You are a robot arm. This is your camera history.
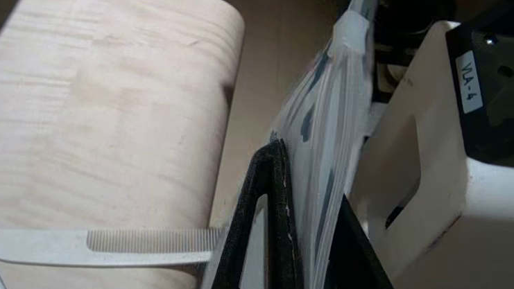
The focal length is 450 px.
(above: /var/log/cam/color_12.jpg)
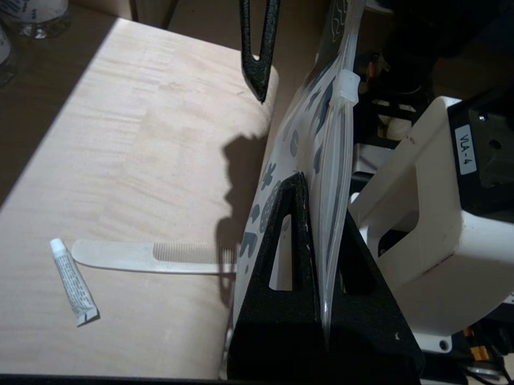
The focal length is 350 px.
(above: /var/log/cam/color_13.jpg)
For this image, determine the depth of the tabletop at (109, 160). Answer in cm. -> 34 centimeters
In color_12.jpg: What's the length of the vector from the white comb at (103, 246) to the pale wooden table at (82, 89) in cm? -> 14 centimeters
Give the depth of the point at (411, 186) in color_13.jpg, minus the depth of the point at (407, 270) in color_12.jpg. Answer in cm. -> 4 centimeters
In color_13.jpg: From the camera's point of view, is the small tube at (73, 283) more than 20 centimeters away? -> yep
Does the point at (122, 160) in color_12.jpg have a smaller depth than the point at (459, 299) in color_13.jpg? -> nope
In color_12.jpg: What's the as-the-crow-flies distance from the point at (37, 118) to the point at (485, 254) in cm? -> 33 centimeters
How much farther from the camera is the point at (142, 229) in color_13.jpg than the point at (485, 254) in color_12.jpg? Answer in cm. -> 6 centimeters
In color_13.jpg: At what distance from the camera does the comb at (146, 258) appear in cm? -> 30 centimeters
